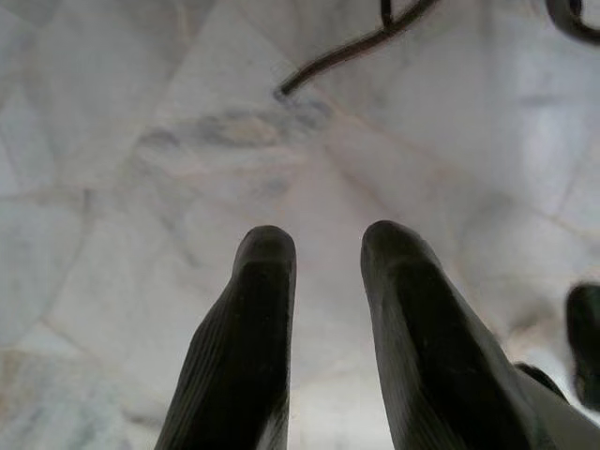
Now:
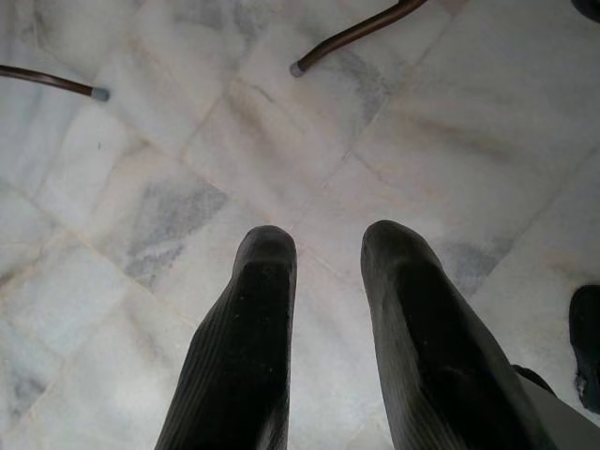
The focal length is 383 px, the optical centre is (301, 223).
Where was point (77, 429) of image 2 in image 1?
out of view
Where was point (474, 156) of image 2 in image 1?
out of view
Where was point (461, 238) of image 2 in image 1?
out of view
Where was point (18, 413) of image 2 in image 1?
out of view
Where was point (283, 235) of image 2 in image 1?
on the gripper
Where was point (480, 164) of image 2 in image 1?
out of view
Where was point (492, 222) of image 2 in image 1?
out of view
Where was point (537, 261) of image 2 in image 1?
out of view
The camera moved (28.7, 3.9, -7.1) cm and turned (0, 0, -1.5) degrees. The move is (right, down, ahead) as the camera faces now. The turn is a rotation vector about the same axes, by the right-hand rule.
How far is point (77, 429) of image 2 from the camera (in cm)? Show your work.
Match in image 1: out of view, so can't triangulate
Depth ~ 75.0 cm
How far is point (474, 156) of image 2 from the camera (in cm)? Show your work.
Match in image 1: out of view, so can't triangulate
Depth ~ 63.2 cm
